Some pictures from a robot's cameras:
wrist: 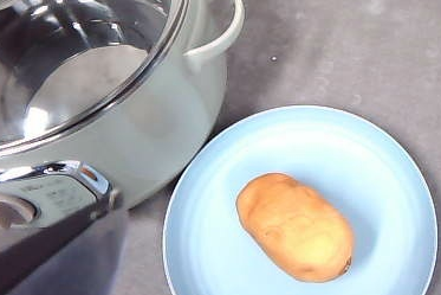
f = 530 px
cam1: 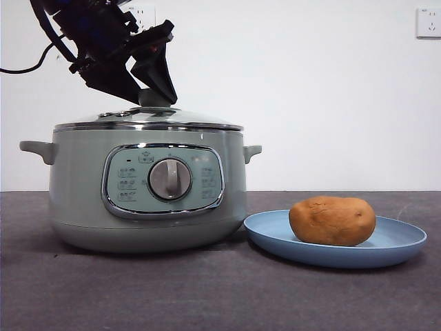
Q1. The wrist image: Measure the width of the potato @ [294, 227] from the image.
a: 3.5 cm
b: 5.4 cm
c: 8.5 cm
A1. b

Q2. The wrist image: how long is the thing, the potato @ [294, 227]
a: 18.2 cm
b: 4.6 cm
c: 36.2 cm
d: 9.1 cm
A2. d

